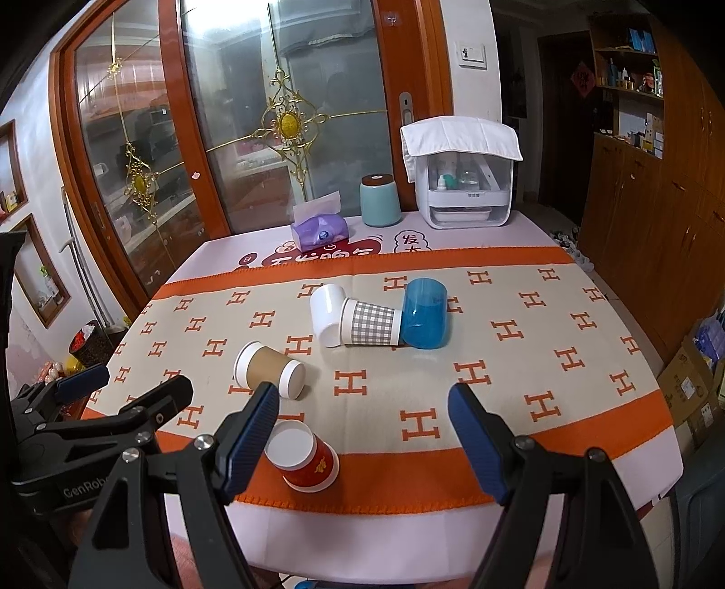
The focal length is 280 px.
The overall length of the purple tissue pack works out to 14 centimeters.
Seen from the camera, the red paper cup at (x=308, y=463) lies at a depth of 23 centimeters.
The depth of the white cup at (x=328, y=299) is 43 centimeters.
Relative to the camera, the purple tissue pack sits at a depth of 68 centimeters.
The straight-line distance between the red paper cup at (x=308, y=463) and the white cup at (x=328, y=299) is 26 centimeters.
